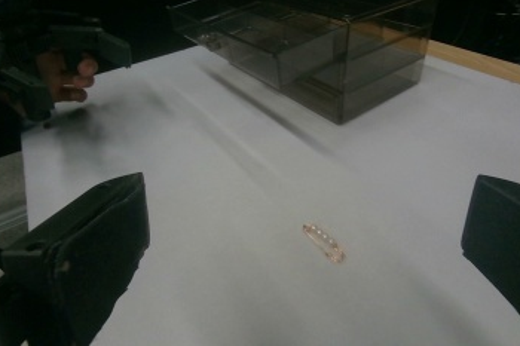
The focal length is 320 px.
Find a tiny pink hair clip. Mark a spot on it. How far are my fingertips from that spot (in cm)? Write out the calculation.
Where the fingertips would meet: at (296, 186), depth ≈ 11.2 cm
Tiny pink hair clip: at (323, 242), depth ≈ 23.2 cm
Ahead = object depth - fingertip depth = 23.2 - 11.2 = 12.0 cm
Right of the fingertips ≈ 2.8 cm
Down from the fingertips ≈ 4.8 cm
Straight-line distance = √(ahead² + right² + down²) = √(12.0² + 2.8² + 4.8²) = 13.2 cm
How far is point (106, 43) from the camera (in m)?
0.324
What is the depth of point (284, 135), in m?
0.333
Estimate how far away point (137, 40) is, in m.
0.569
